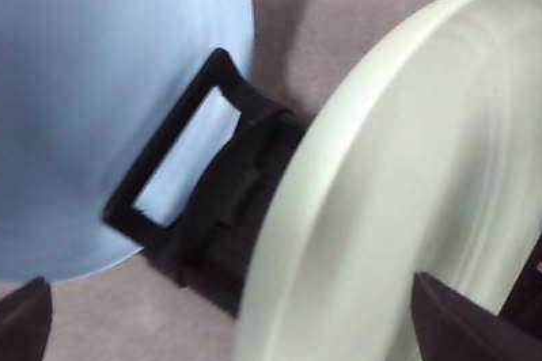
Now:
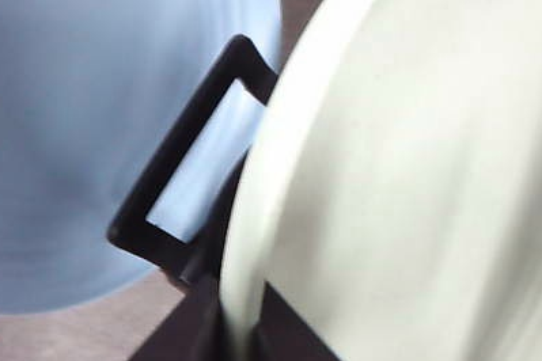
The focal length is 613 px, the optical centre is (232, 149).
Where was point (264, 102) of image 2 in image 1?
[237, 107]
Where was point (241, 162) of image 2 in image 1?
[215, 162]
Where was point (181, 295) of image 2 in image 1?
[157, 276]
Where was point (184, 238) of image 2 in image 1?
[162, 224]
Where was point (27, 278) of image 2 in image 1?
[28, 253]
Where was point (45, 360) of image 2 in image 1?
hidden
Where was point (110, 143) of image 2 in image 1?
[102, 138]
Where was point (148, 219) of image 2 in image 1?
[134, 205]
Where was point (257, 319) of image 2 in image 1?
on the gripper
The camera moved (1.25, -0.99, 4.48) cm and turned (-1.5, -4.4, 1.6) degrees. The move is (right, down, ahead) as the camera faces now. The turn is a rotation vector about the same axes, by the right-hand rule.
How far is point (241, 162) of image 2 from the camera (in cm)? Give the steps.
In image 1: (215, 162)
Lens distortion: small
Without the rotation = (215, 162) rotated by (1.5, 4.4, -1.6) degrees = (262, 146)
Shift in x = 262 − 241 = 21 px
Pixels from centre = 262 − 232 = 30 px
Depth = (focal length × move right − pixels from centre × move ahead) / shift = (613 × 1.25 − 30 × 4.48) / 21 = (766.25 − 134.4) / 21 = 631.85 / 21 = 30.1 cm
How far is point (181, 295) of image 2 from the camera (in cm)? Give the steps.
In image 1: (157, 276)
Lens distortion: small
Without the rotation = (157, 276) rotated by (1.5, 4.4, -1.6) degrees = (208, 260)
Shift in y = 260 − 295 = -35 px
Pixels from centre = 260 − 149 = 111 px
Depth = (focal length × move down − pixels from centre × move ahead) / shift = (613 × (-0.99) − 111 × 4.48) / (-35) = (-606.87 − 497.28) / (-35) = -1104.15 / (-35) = 31.5 cm
